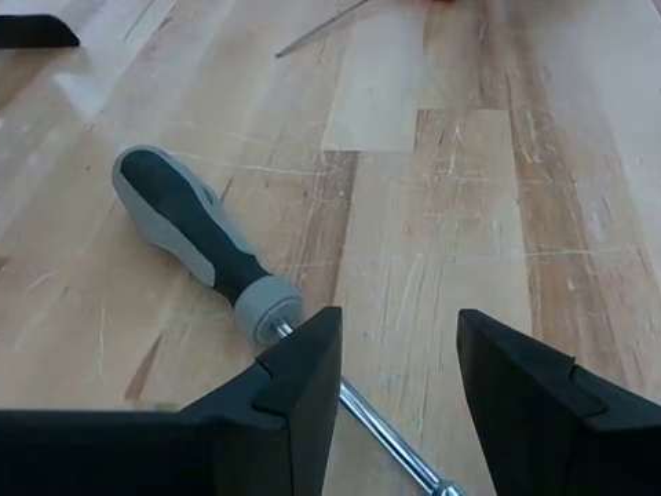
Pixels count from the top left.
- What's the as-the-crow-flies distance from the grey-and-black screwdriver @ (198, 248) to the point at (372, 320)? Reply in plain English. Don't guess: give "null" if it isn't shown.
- In the real scene, the grey-and-black screwdriver @ (198, 248) and the point at (372, 320) are separated by 6.5cm, point to point.
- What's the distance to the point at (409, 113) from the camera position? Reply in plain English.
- The distance from the camera to the point at (409, 113) is 22.4cm.
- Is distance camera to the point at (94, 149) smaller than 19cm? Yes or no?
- No.
